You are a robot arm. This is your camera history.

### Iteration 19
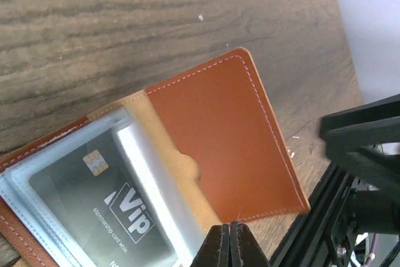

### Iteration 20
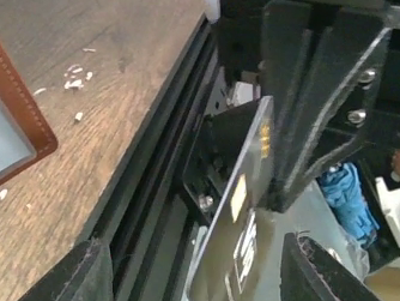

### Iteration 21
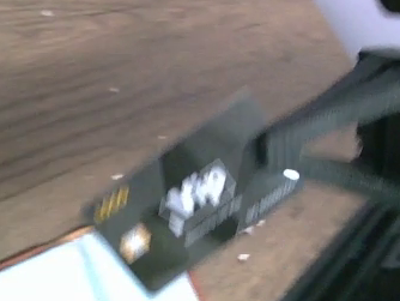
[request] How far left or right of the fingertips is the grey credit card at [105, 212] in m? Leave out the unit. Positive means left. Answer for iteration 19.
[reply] 0.06
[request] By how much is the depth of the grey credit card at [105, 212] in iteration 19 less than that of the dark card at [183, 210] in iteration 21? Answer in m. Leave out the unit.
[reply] 0.06
